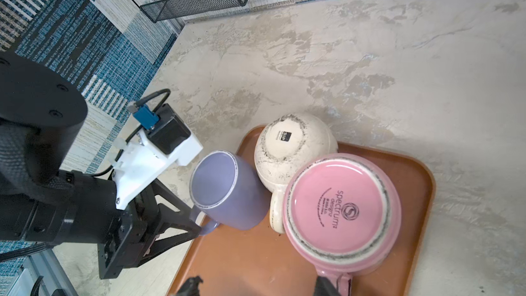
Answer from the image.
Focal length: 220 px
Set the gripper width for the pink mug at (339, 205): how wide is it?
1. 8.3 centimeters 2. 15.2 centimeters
1

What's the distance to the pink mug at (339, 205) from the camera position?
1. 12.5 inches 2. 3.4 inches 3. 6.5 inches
3

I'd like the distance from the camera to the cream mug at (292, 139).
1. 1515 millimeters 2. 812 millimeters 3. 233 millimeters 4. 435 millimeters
3

